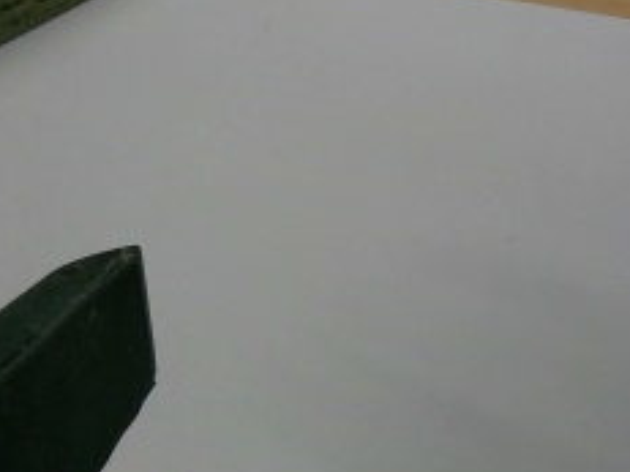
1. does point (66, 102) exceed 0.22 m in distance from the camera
yes
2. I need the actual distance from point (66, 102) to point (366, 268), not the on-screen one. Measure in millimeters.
249 mm
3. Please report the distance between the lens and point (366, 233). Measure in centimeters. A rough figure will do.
27 cm
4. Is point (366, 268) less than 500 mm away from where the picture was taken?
yes
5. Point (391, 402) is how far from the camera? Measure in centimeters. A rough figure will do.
21 cm
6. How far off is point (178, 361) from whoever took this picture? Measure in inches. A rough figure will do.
9 in
